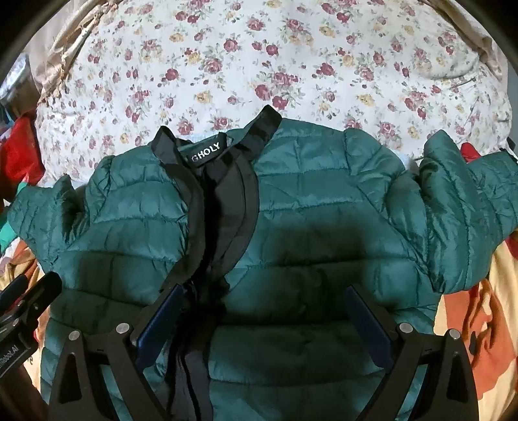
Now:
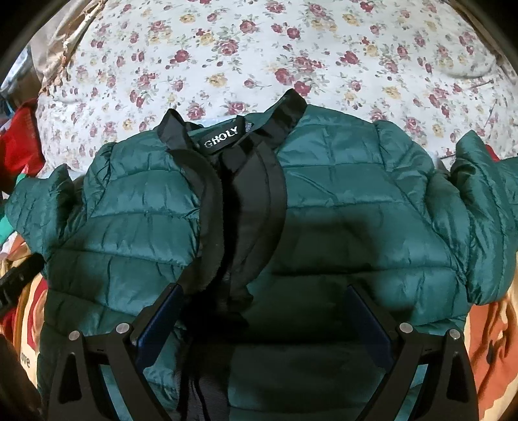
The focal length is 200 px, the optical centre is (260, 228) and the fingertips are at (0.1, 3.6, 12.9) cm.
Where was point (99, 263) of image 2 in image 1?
[102, 262]
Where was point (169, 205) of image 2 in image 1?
[162, 212]
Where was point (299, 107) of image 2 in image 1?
[274, 121]
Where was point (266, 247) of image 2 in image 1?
[241, 244]
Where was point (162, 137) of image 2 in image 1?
[156, 152]
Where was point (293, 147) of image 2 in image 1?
[267, 158]
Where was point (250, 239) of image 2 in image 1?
[228, 238]
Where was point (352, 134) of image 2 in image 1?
[320, 143]
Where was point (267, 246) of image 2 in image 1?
[242, 243]
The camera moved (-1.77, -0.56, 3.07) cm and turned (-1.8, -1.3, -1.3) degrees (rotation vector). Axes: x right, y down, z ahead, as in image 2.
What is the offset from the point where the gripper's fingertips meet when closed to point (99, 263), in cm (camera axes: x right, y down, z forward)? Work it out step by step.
Match in image 1: (102, 262)
Lens distortion: too large to triangulate
Estimated depth: about 14.8 cm
Right of the camera: about -16.0 cm
Down from the camera: about 3.4 cm
Offset = (right, down, depth) - fingertips = (-16.0, 3.4, 14.8) - (0.1, 3.6, 12.9) = (-16.1, -0.2, 1.9) cm
Is that point where the fingertips would close? no
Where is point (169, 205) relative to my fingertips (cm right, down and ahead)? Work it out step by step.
Match in image 1: (162, 212)
Lens distortion: small
With the camera's turn undone = (162, 212) rotated by (1.8, 1.3, 1.3) degrees = (168, 204)
Parallax in x = 168 - 169 = -1 px, too small to triangulate
Estimated depth: about 17.9 cm
Right of the camera: about -8.9 cm
Down from the camera: about -2.3 cm
Offset = (right, down, depth) - fingertips = (-8.9, -2.3, 17.9) - (0.1, 3.6, 12.9) = (-9.0, -5.9, 5.0) cm
Is that point where the fingertips would close? no
